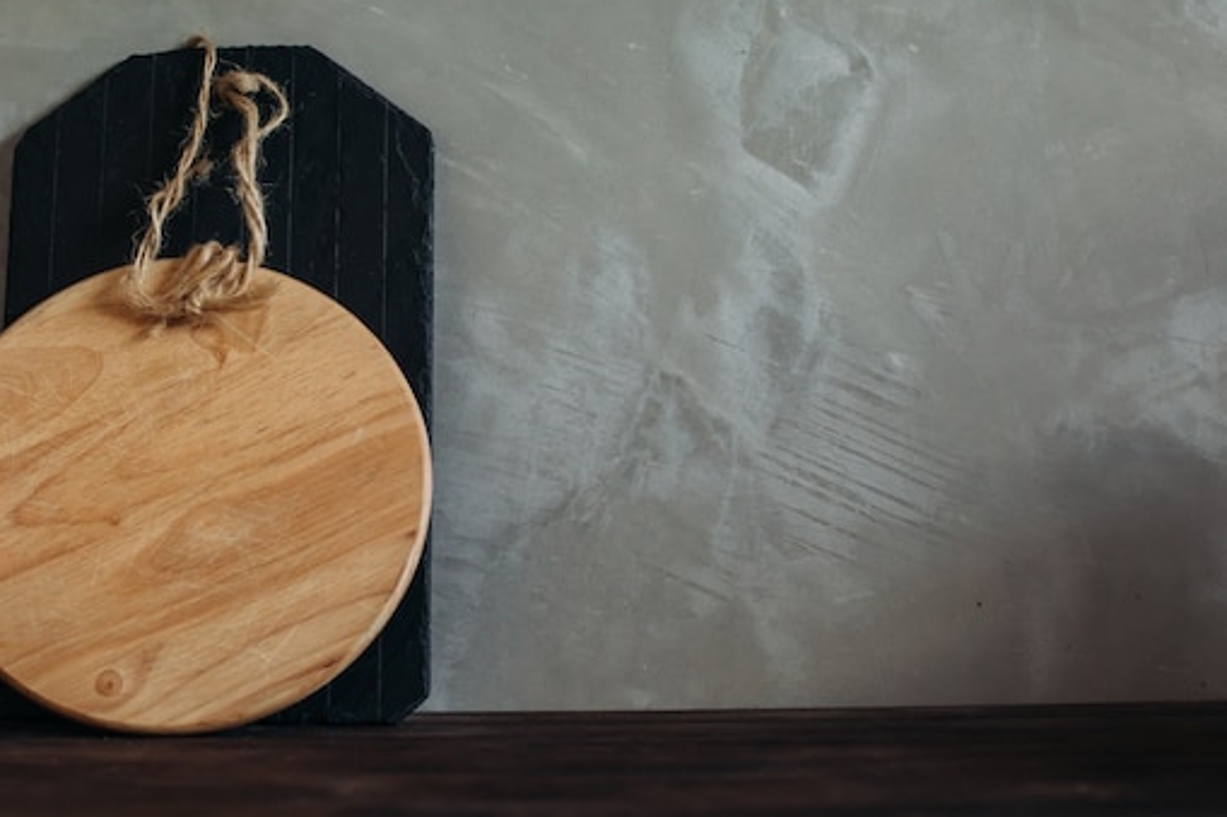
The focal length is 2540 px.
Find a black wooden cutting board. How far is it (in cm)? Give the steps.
Pixel: (312, 239)
Opposite edges: (172, 51), (427, 688)
Size in pixels = √((427 − 172)² + (688 − 51)²) = 686 px
Actual size ≈ 35.1 cm
Depth = focal length × actual size / size in pixels = 2540 × 35.1 / 686 = 130.0 cm
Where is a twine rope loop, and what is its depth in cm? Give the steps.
Pixel: (194, 165)
Opposite edges: (174, 321), (247, 71)
Size in pixels = √((247 − 174)² + (321 − 71)²) = 260 px
Actual size ≈ 12.9 cm
Depth = focal length × actual size / size in pixels = 2540 × 12.9 / 260 = 126.0 cm
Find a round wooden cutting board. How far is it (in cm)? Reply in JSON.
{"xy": [179, 507], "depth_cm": 122.4}
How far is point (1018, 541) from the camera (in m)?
1.278
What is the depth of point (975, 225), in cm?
130.4
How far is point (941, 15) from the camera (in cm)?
132.0
